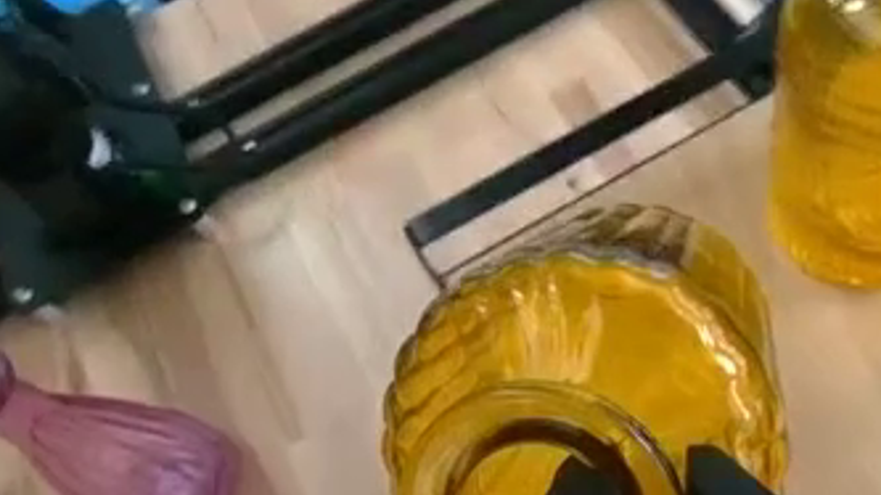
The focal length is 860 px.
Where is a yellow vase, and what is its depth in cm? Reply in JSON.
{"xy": [588, 353], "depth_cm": 11.3}
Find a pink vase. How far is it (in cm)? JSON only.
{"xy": [136, 461], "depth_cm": 39.9}
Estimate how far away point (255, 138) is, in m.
0.521
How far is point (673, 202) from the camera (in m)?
0.300
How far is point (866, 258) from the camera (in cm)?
26.1
